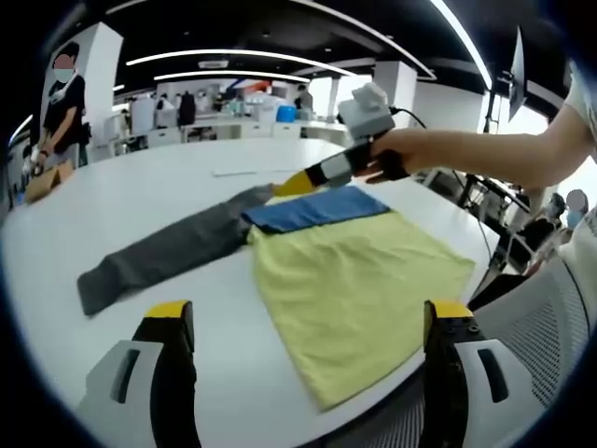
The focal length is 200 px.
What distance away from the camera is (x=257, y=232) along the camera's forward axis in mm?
297

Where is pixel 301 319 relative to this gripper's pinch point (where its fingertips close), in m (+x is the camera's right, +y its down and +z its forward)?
(-0.003, 0.054, 0.066)

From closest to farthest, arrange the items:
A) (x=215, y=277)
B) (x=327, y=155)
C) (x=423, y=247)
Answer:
(x=215, y=277)
(x=423, y=247)
(x=327, y=155)

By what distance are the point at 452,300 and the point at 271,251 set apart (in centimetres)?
28.2

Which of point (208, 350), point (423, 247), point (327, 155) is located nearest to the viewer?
point (208, 350)

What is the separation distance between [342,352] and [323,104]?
6746mm

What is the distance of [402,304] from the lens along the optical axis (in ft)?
0.71

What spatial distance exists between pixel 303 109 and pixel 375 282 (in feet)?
12.97

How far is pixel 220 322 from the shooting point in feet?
0.56

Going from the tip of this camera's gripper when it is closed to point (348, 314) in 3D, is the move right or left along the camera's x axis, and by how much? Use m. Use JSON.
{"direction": "right", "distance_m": 0.049}

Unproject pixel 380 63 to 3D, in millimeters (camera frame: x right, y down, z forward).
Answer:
(1734, -3711, 3378)

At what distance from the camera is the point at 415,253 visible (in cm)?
31.1

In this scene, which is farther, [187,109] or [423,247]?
[187,109]

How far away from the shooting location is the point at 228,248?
0.27 metres

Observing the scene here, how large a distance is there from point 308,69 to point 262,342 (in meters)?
7.25

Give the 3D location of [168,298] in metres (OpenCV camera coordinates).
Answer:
(-0.163, 0.091, 0.178)

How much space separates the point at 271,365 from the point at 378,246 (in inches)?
9.73

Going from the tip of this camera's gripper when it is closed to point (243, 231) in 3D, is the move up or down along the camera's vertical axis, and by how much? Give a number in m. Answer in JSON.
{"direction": "up", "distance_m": 0.032}

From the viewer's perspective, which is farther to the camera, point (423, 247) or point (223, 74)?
point (223, 74)

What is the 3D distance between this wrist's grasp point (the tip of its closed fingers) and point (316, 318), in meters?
0.09

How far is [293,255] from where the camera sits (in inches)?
10.71

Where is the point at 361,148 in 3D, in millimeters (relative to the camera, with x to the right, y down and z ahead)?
(69, -90, 232)

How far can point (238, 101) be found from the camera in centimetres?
464.1

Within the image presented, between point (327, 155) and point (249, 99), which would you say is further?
point (249, 99)

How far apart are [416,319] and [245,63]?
688.4 centimetres

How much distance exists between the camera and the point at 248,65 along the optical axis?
4658mm

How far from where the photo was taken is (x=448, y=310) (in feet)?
0.27
